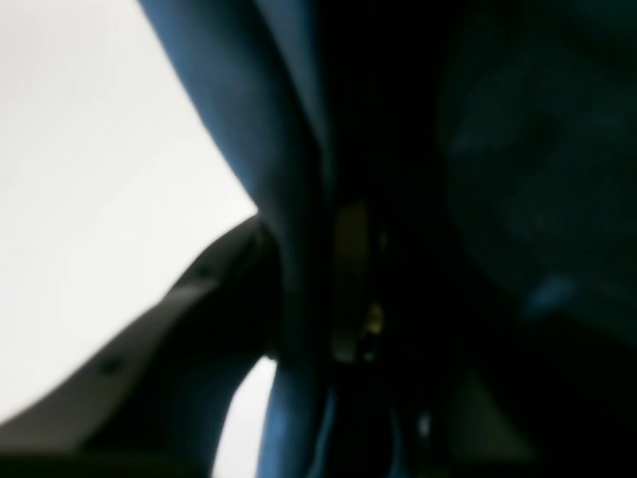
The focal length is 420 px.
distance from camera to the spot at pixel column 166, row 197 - 149 millimetres
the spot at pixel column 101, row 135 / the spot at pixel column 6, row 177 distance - 86 millimetres
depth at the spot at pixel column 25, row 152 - 182 millimetres
